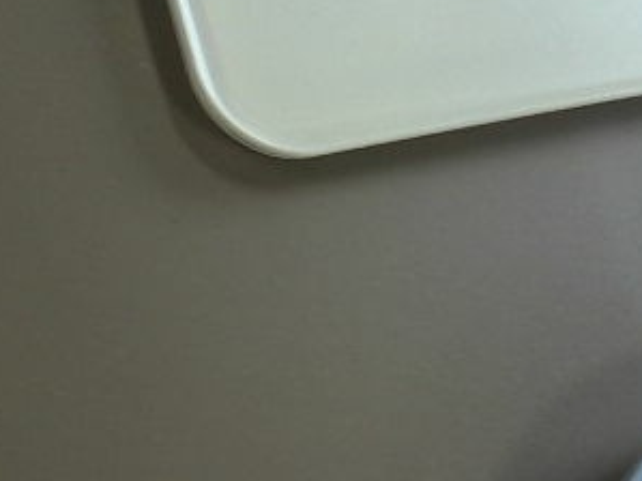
<question>what is distance between the point at x=16, y=159 and the point at x=24, y=155
In mm, please.</question>
<answer>3</answer>
<question>what is distance between the point at x=404, y=61 and the point at x=456, y=228
In mm, please.</question>
<answer>63</answer>
<question>what is distance between the point at x=417, y=142 and the point at x=464, y=48
In mm, please.</question>
<answer>43</answer>
<question>Tell me the distance from the camera to the point at x=286, y=398. In mm, please.</question>
<answer>327</answer>
<question>depth from camera for the point at x=404, y=61
In mm, please.</question>
<answer>369</answer>
